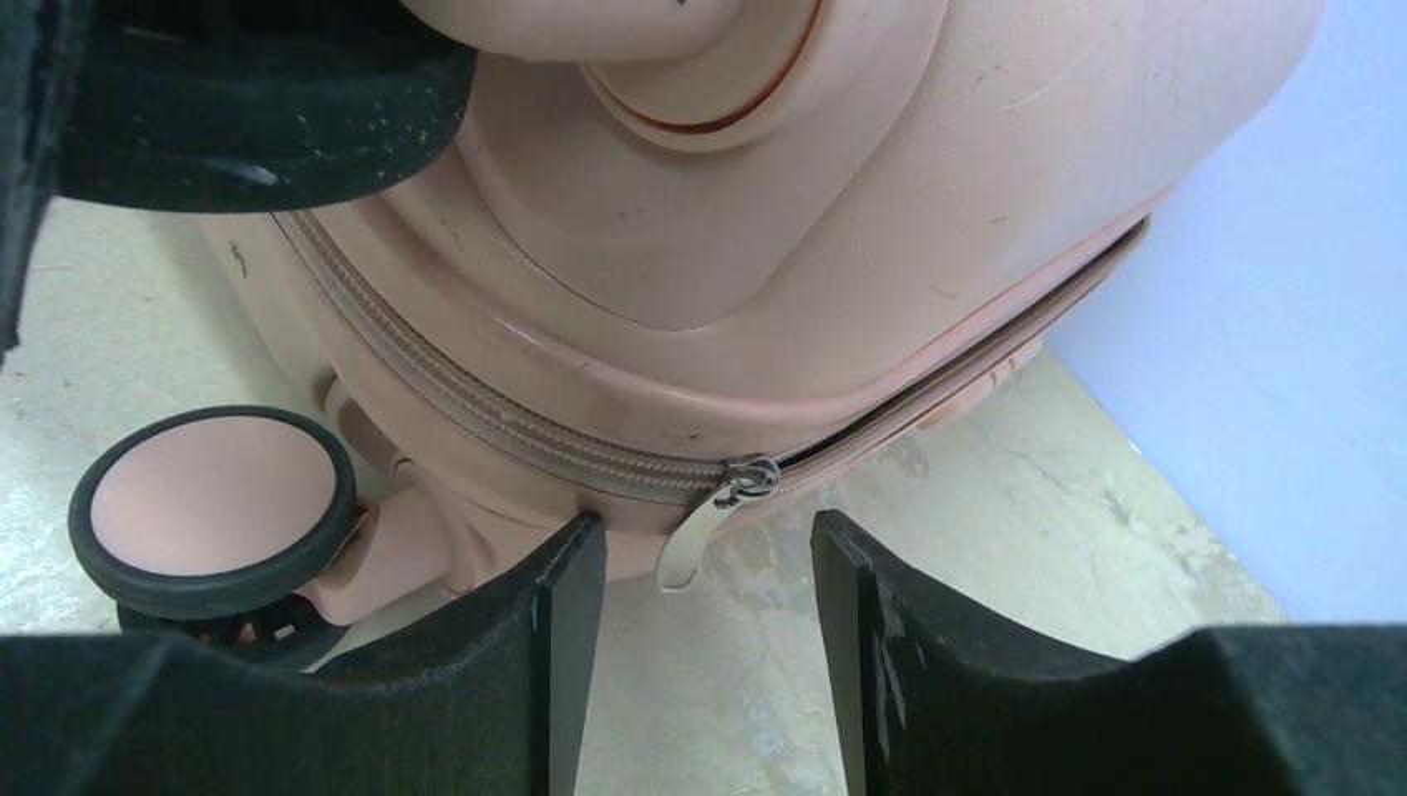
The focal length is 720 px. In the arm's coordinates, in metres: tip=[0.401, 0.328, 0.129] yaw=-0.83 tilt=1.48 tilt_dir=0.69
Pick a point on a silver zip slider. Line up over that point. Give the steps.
Silver zip slider: at (754, 473)
Going straight down, the gripper lands at: (707, 535)
Error right in the picture ≈ 0.002 m
Error up in the picture ≈ 0.006 m
Picture right, in the arm's axes = (cos(yaw), sin(yaw)) = (cos(-0.83), sin(-0.83)) = (0.675, -0.738)
Picture up, in the arm's axes = (-sin(yaw), cos(yaw)) = (0.738, 0.675)
Move = error right × picture right + error up × picture up = 0.002 × (0.675, -0.738) + 0.006 × (0.738, 0.675) = (0.006, 0.003) m
Target = tip + move = (0.401, 0.328) + (0.006, 0.003) = (0.407, 0.331) m
Length of the move = √(0.006² + 0.003²) = 0.007 m
Lined up already (within 0.02 m)? 0.007 < 0.02, so yes
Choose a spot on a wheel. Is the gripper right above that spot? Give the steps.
Wheel: at (213, 509)
Going straight down, the gripper lands at: (707, 535)
Error right in the picture ≈ -0.095 m
Error up in the picture ≈ 0.009 m
Picture right, in the arm's axes = (cos(yaw), sin(yaw)) = (cos(-0.83), sin(-0.83)) = (0.675, -0.738)
Picture up, in the arm's axes = (-sin(yaw), cos(yaw)) = (0.738, 0.675)
Move = error right × picture right + error up × picture up = -0.095 × (0.675, -0.738) + 0.009 × (0.738, 0.675) = (-0.057, 0.076) m
Target = tip + move = (0.401, 0.328) + (-0.057, 0.076) = (0.344, 0.404) m
Length of the move = √((-0.057)² + 0.076²) = 0.095 m
Lined up (within 0.02 m)? 0.095 ≥ 0.02, so no
